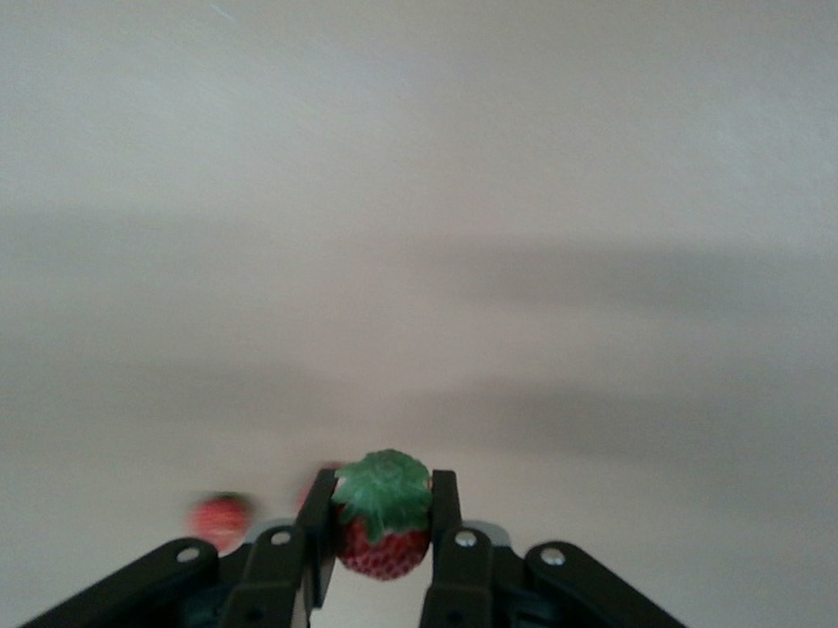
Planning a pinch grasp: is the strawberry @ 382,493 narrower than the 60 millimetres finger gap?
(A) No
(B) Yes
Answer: (B)
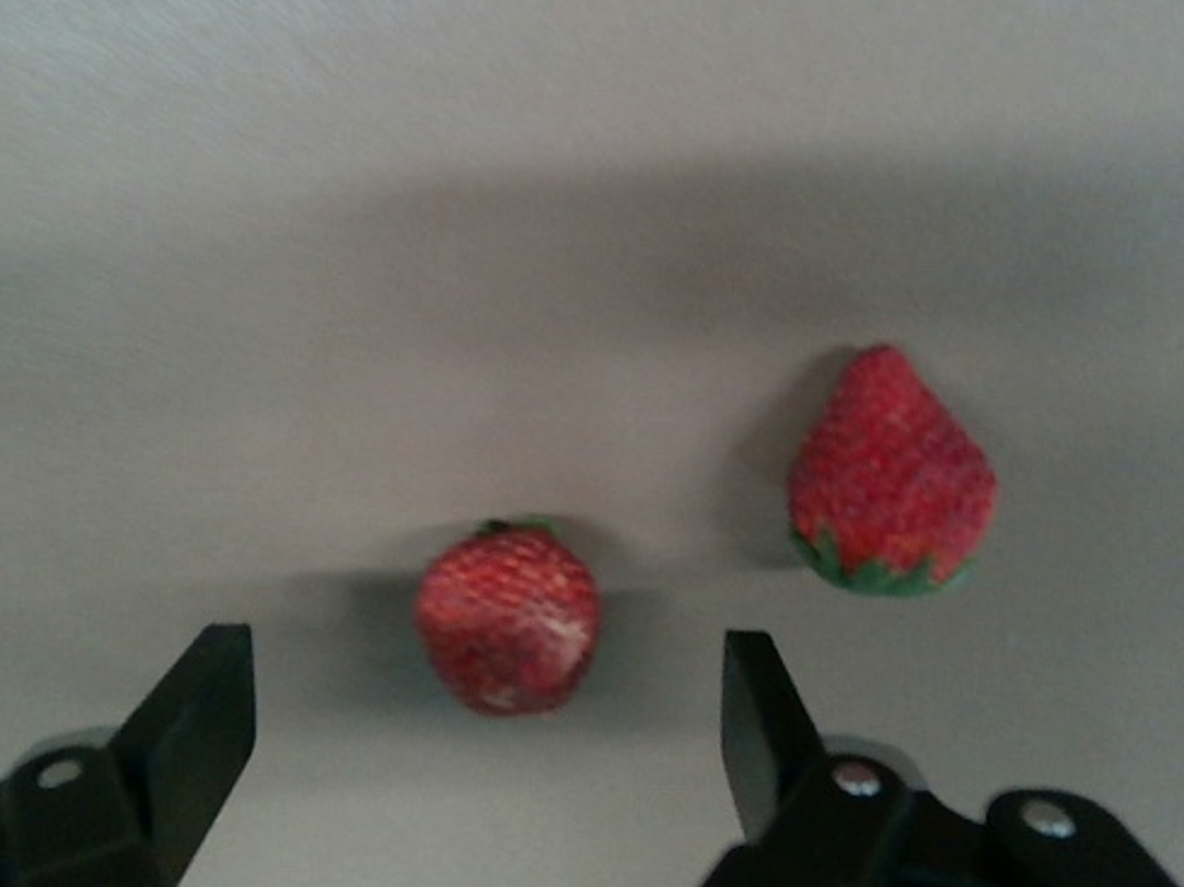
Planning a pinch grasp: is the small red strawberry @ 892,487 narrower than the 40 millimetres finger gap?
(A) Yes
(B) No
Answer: (A)
